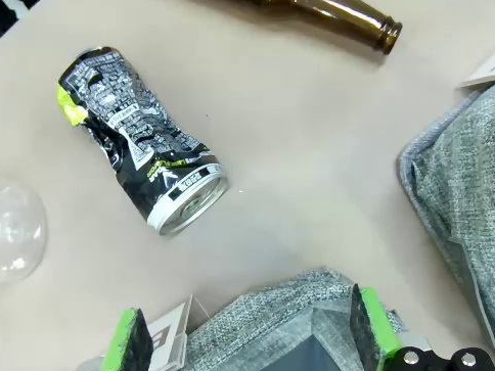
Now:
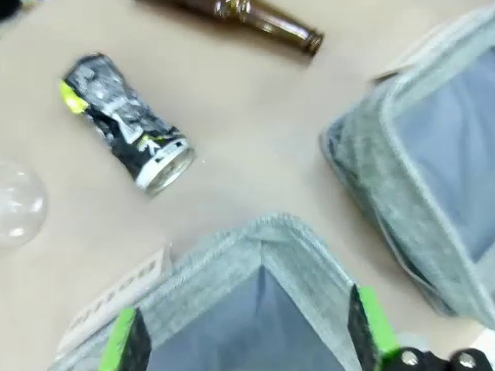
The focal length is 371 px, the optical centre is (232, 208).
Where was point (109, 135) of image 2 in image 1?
[115, 155]
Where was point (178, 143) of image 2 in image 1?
[203, 170]
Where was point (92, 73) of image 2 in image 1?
[95, 72]
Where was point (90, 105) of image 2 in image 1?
[91, 115]
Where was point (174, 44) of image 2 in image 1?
[205, 35]
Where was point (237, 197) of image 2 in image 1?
[285, 242]
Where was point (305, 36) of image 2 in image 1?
[377, 25]
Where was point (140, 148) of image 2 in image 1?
[151, 177]
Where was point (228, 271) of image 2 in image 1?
[267, 340]
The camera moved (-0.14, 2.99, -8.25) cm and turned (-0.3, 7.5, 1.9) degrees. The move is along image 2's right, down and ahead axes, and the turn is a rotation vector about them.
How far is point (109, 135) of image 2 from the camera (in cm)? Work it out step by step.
In image 1: (115, 155)
Lens distortion: too large to triangulate
Depth ≈ 29.0 cm
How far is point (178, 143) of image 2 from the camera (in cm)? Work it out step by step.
In image 1: (203, 170)
Lens distortion: small
Without the rotation = (203, 170) rotated by (0.3, -7.5, -1.9) degrees = (152, 169)
Parallax in x = 152 − 178 = -26 px
Pixels from centre = 152 − 232 = -80 px
Depth = (focal length × move right − pixels from centre × move ahead) ÷ parallax = (371 × (-0.14) − (-80) × (-8.25)) ÷ (-26) = (-51.94 − 660) ÷ (-26) = -711.94 ÷ (-26) = 27.4 cm
